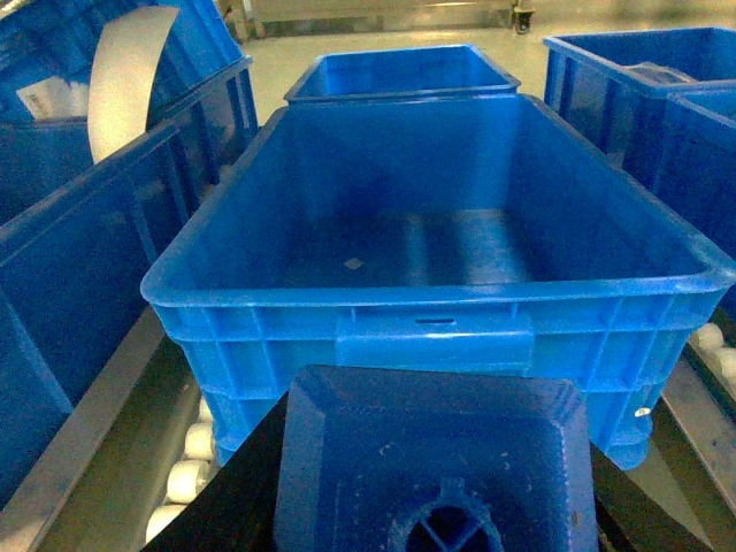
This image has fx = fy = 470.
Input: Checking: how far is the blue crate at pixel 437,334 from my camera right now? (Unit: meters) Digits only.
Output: 0.236
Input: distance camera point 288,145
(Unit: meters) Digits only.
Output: 0.574
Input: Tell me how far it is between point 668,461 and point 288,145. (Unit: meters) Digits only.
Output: 0.504
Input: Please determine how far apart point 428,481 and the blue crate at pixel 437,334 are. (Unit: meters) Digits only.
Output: 0.177
